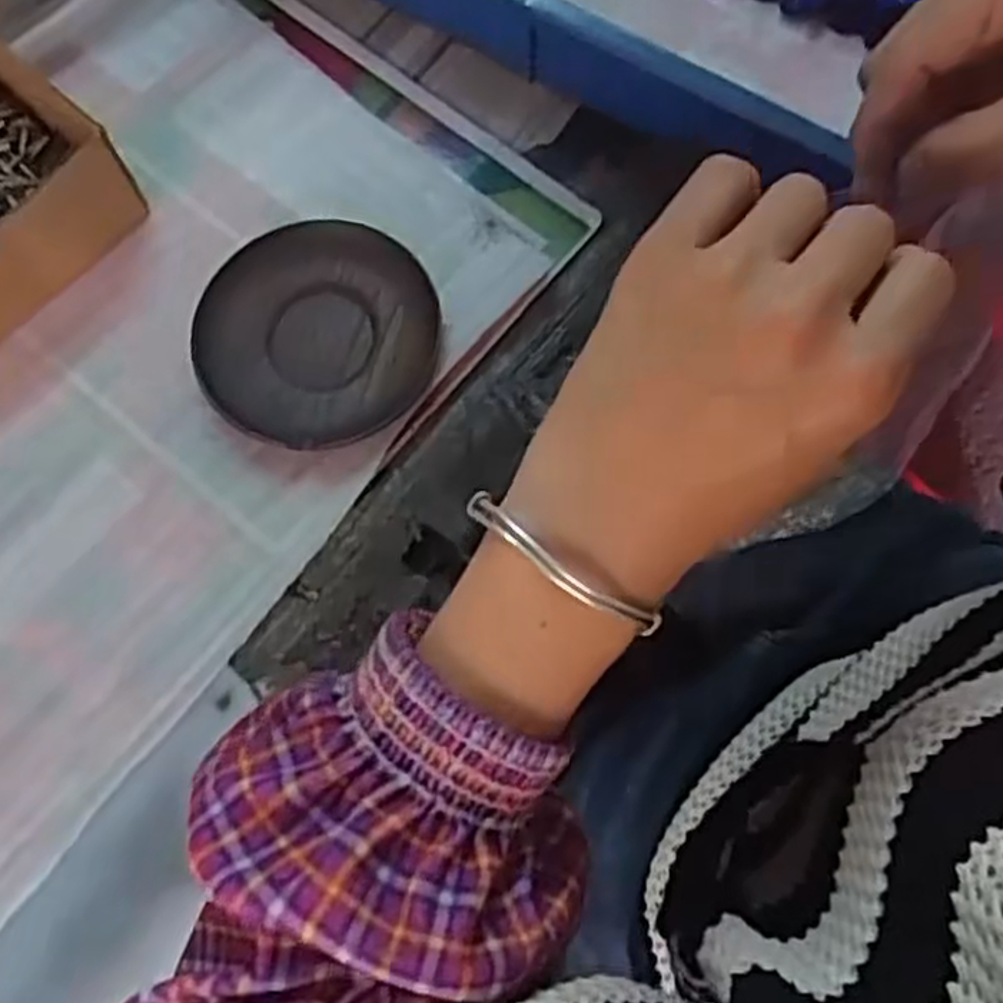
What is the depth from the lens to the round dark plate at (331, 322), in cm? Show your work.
Edges: (190, 333), (442, 333)
Real size across the line of sight ≈ 12.2 cm
Size in the image = 442 - 190 = 252 px
Focal length ≈ 980 px
Depth = focal length · real size / size in the image = 980 · 12.2 / 252 = 47.4 cm
